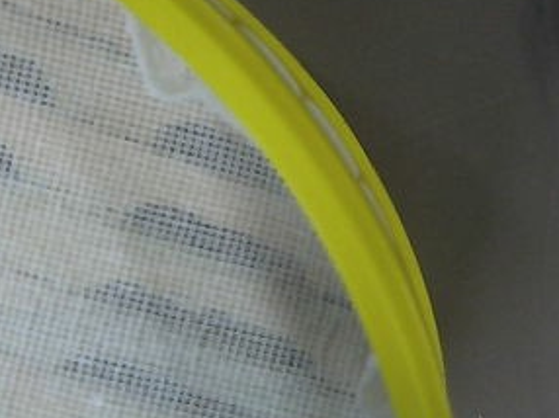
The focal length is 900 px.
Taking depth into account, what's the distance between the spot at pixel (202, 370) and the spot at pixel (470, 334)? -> About 4.2 inches
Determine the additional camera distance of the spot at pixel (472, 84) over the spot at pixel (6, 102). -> About 3.1 inches
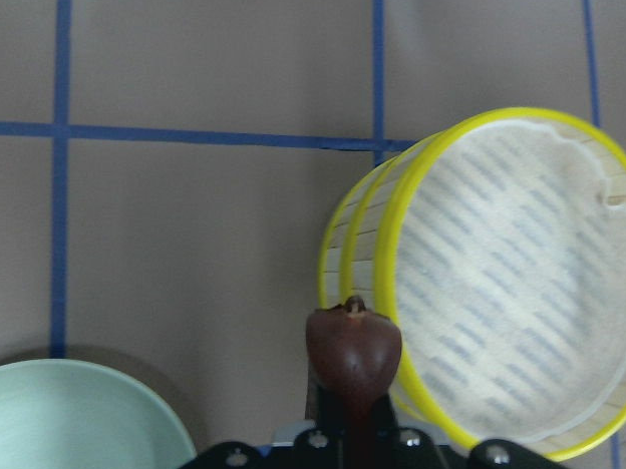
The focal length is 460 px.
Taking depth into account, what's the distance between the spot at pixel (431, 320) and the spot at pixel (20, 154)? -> About 11.6 inches
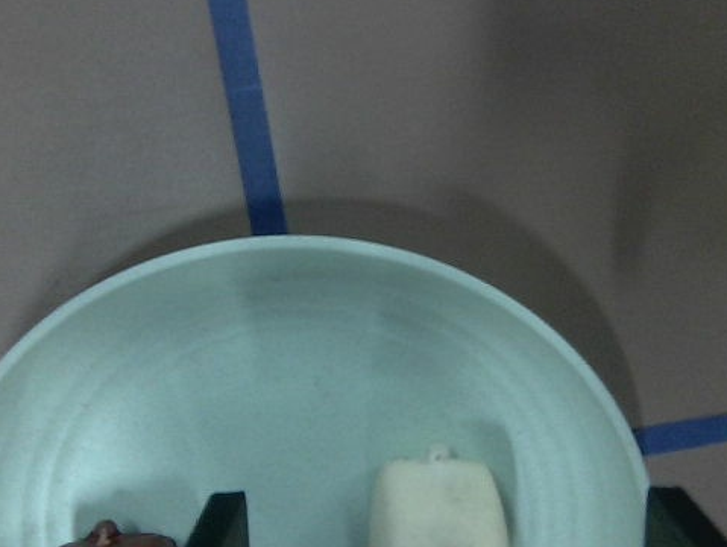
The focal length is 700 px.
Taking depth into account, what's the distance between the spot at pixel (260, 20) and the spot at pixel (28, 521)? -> About 6.1 inches
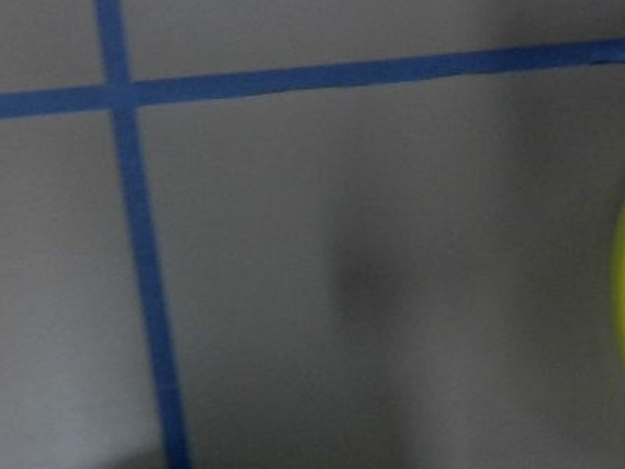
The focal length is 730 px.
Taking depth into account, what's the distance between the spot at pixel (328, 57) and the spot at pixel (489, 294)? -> About 4.7 inches
